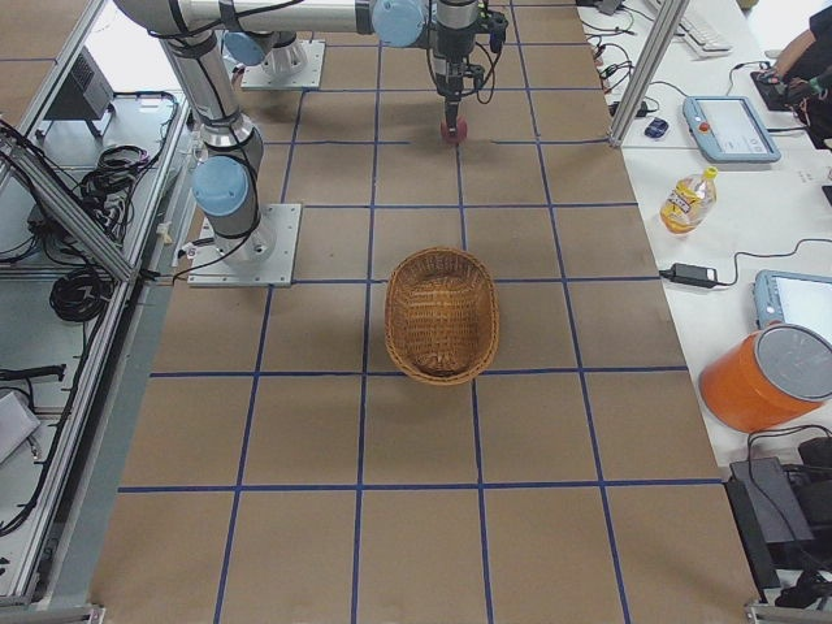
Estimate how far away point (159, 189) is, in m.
2.230
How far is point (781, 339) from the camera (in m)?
0.954
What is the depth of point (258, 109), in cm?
148.5
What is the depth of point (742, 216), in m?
1.375
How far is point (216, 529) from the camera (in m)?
0.910
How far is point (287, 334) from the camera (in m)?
1.116
